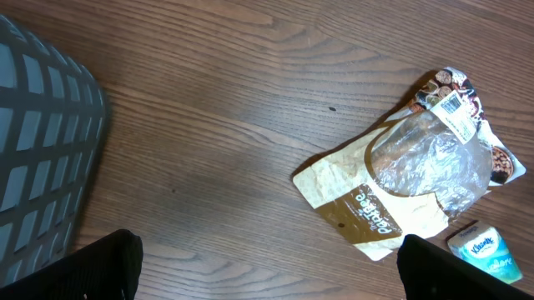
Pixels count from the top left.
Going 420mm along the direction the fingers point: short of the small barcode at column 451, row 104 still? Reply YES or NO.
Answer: NO
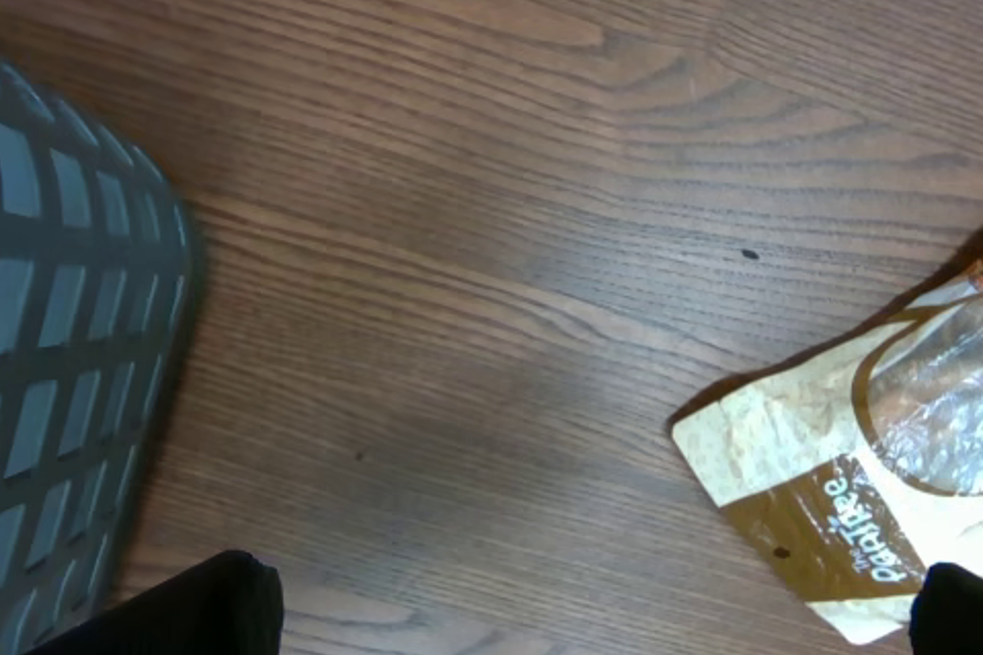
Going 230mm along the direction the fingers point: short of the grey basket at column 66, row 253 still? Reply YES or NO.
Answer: NO
